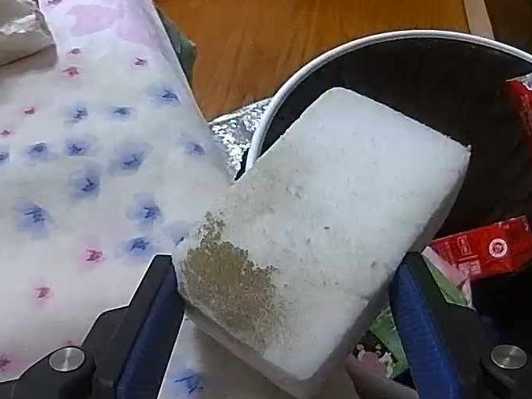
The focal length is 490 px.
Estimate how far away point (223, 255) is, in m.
0.108
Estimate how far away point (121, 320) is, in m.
0.086
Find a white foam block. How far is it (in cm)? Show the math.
Position in the image: (323, 232)
Edges: (244, 173), (391, 281)
Apparent size = sqrt((391 - 244)^2 + (281 - 173)^2) = 182 px
Physical size: about 4.5 cm
Depth = focal length * physical size / apparent size = 490 * 4.5 / 182 = 12.1 cm
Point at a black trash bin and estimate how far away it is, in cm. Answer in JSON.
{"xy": [406, 39], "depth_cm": 25.0}
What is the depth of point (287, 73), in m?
0.918
